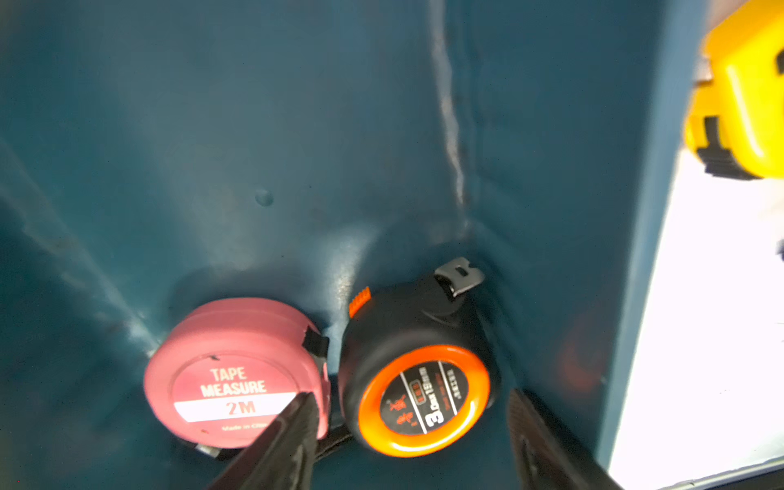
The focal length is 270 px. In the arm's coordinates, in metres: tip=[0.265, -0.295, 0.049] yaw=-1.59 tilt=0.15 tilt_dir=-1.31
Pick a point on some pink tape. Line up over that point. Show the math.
Pink tape: at (229, 339)
Spot straight below the gripper: (403, 401)
Gap right in the image ~ -0.055 m
Gap up in the image ~ 0.022 m
Image right, in the arm's axes = (cos(yaw), sin(yaw)) = (cos(-1.59), sin(-1.59)) = (-0.019, -1.000)
Image up, in the arm's axes = (-sin(yaw), cos(yaw)) = (1.000, -0.019)
Move = gap right * image right + gap up * image up = -0.055 * (-0.019, -1.000) + 0.022 * (1.000, -0.019) = (0.023, 0.055) m
Target = tip + move = (0.265, -0.295) + (0.023, 0.055) = (0.288, -0.240) m
Distance to move = sqrt(0.023**2 + 0.055**2) = 0.060 m
Lined up before the move (within 0.02 m)? 0.060 >= 0.02, so no
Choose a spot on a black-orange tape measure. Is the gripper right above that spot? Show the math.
Black-orange tape measure: at (420, 339)
Spot straight below the gripper: (403, 401)
Gap right in the image ~ 0.005 m
Gap up in the image ~ 0.026 m
Image right, in the arm's axes = (cos(yaw), sin(yaw)) = (cos(-1.59), sin(-1.59)) = (-0.019, -1.000)
Image up, in the arm's axes = (-sin(yaw), cos(yaw)) = (1.000, -0.019)
Move = gap right * image right + gap up * image up = 0.005 * (-0.019, -1.000) + 0.026 * (1.000, -0.019) = (0.026, -0.005) m
Target = tip + move = (0.265, -0.295) + (0.026, -0.005) = (0.291, -0.300) m
Distance to move = sqrt(0.026**2 + (-0.005)**2) = 0.026 m
Lined up (within 0.02 m)? 0.026 >= 0.02, so no
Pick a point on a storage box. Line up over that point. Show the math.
Storage box: at (254, 126)
Spot straight below the gripper: (403, 401)
Gap right in the image ~ -0.041 m
Gap up in the image ~ 0.081 m
Image right, in the arm's axes = (cos(yaw), sin(yaw)) = (cos(-1.59), sin(-1.59)) = (-0.019, -1.000)
Image up, in the arm's axes = (-sin(yaw), cos(yaw)) = (1.000, -0.019)
Move = gap right * image right + gap up * image up = -0.041 * (-0.019, -1.000) + 0.081 * (1.000, -0.019) = (0.082, 0.039) m
Target = tip + move = (0.265, -0.295) + (0.082, 0.039) = (0.347, -0.256) m
Distance to move = sqrt(0.082**2 + 0.039**2) = 0.091 m
Lined up before the move (within 0.02 m)? 0.091 >= 0.02, so no
